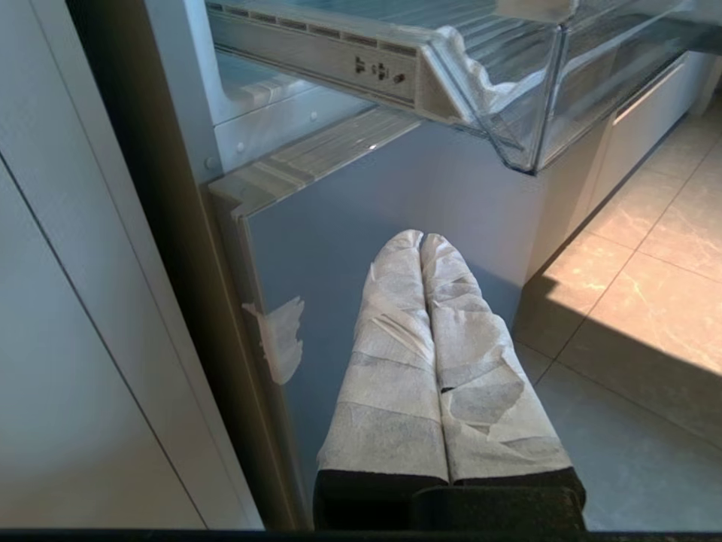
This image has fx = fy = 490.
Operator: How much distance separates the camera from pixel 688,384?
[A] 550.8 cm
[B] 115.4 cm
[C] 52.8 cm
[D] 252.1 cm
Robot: [B]
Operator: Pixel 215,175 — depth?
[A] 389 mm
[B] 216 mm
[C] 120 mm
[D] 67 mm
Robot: [A]
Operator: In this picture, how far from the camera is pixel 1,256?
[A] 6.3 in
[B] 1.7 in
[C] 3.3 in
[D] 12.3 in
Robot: [D]
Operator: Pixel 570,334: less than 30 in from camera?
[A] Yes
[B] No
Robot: [B]
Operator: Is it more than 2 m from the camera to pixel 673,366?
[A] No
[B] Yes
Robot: [A]
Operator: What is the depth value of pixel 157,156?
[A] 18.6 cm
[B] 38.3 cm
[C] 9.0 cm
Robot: [B]
